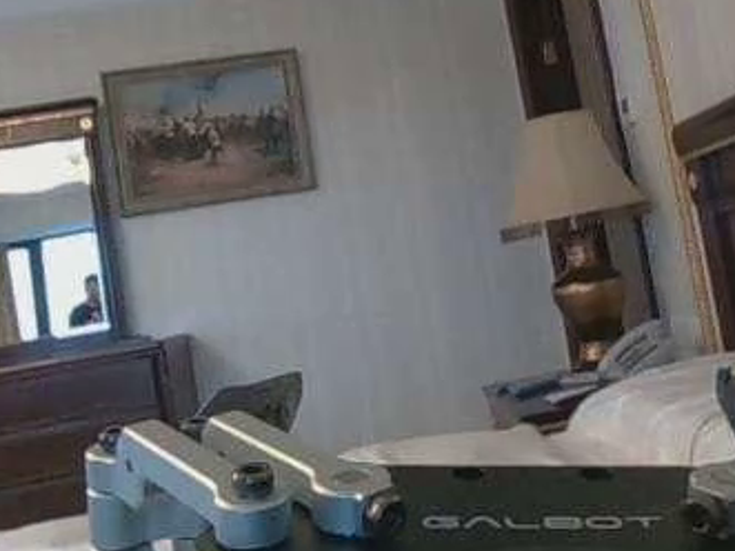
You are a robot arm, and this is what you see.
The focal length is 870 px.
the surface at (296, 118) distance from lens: 12.2 ft.
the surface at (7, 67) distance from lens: 12.2 ft.
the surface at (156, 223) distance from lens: 12.2 ft.
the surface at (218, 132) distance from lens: 12.2 ft.
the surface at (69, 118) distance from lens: 12.1 ft.
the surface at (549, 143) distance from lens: 7.7 ft.
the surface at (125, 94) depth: 12.2 ft.
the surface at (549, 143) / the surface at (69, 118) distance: 7.2 ft.
